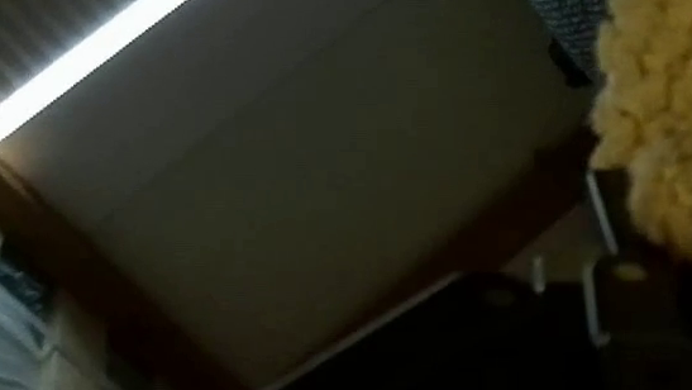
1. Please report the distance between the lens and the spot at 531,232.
1.20 metres
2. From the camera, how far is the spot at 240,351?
1.20 metres
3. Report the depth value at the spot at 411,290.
1.25 metres
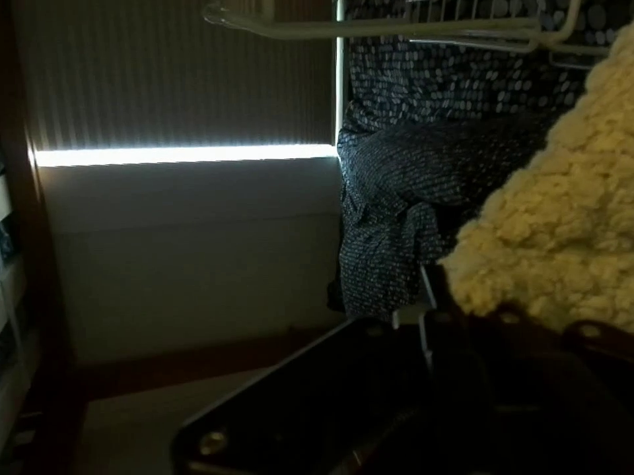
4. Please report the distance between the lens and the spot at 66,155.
0.98 metres
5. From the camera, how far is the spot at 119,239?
1.07 metres
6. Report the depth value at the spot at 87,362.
1.12 metres
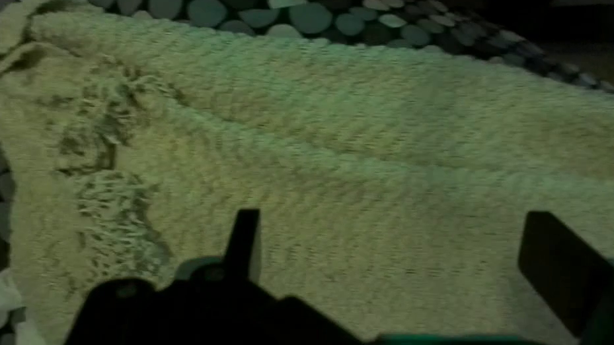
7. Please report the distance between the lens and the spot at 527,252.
0.16 metres
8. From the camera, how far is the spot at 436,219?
0.46 metres
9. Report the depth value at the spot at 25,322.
0.63 metres
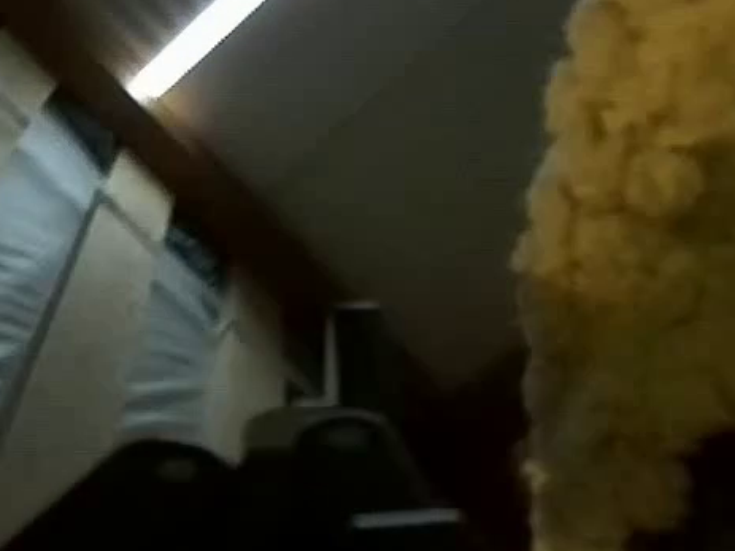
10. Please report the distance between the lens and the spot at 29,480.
0.63 metres
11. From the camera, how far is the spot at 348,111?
1.12 metres
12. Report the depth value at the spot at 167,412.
0.80 metres
